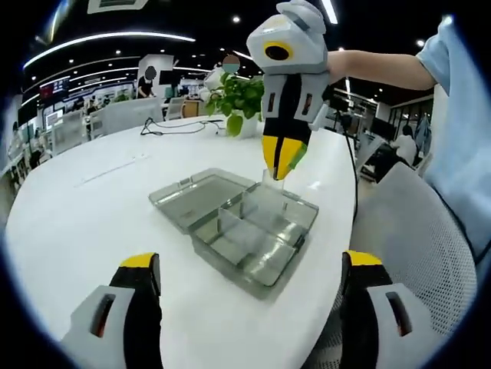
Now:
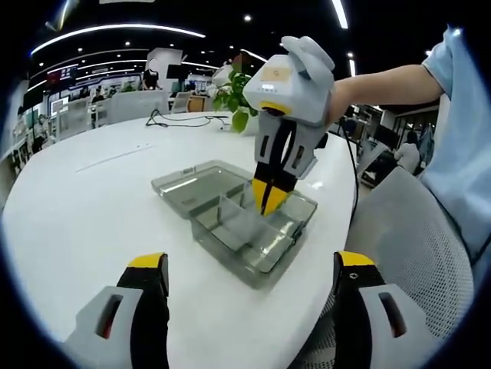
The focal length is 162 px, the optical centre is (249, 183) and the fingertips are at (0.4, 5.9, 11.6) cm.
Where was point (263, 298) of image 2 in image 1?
[268, 309]
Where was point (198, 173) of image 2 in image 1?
[195, 183]
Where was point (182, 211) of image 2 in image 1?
[181, 227]
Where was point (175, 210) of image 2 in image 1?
[174, 225]
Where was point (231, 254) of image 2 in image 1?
[232, 268]
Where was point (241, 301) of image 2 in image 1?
[246, 313]
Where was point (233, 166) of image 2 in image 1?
[231, 173]
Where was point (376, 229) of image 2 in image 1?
[380, 231]
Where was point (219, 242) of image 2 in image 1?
[220, 256]
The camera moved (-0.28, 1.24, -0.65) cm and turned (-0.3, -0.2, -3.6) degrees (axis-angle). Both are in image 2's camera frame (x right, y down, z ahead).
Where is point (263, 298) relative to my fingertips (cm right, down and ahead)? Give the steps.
In image 1: (268, 309)
Lens distortion: too large to triangulate
Depth by eye ≈ 14.5 cm
Right of the camera ≈ 1.5 cm
Down from the camera ≈ 12.6 cm
Offset = (right, down, depth) - fingertips = (1.5, 12.6, 14.5) - (0.4, 5.9, 11.6) = (1.1, 6.7, 2.9) cm
Between the fingers? no
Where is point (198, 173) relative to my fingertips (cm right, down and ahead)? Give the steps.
In image 1: (195, 183)
Lens distortion: small
Corrected for the turn = (195, 183) rotated by (0.3, 0.2, 3.6) degrees = (196, 179)
Shift in y = 179 - 173 = 6 px, too small to triangulate
Depth by eye ≈ 30.4 cm
Right of the camera ≈ -10.0 cm
Down from the camera ≈ -2.0 cm
Offset = (right, down, depth) - fingertips = (-10.0, -2.0, 30.4) - (0.4, 5.9, 11.6) = (-10.4, -7.9, 18.8) cm
Between the fingers? no
